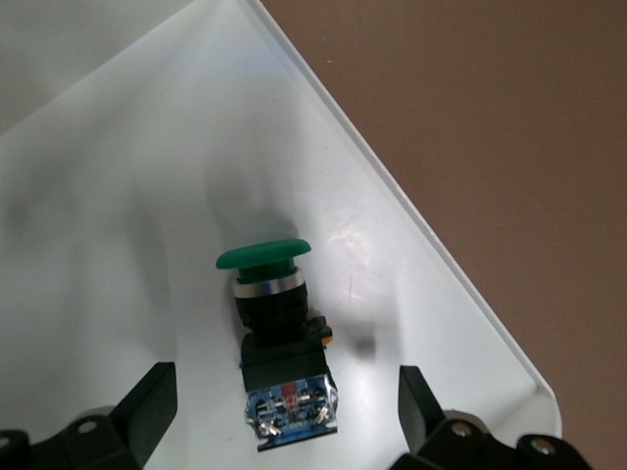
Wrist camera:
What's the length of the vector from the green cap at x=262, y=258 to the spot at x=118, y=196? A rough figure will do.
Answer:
~75 mm
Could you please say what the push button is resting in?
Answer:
A white plastic bin
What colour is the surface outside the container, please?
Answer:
Plain brown
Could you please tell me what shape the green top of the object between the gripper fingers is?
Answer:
It is a wide, rounded mushroom shape.
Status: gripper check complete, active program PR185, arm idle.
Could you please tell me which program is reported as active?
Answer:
The active program is PR185.
